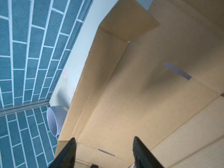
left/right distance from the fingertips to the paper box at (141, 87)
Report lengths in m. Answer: 0.051 m right
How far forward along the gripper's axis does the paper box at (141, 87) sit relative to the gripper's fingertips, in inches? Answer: 1.9 in
